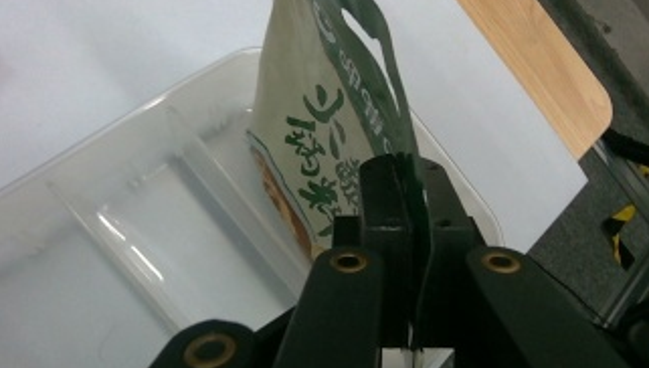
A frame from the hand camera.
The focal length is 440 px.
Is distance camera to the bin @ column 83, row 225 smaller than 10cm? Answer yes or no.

No

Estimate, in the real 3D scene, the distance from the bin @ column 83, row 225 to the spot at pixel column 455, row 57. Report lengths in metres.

0.238m

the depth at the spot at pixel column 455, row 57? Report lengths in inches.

11.4in

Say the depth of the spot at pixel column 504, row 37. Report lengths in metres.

0.326m

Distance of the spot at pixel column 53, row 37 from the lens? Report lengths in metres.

0.228m

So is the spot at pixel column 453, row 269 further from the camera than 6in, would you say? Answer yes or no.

No

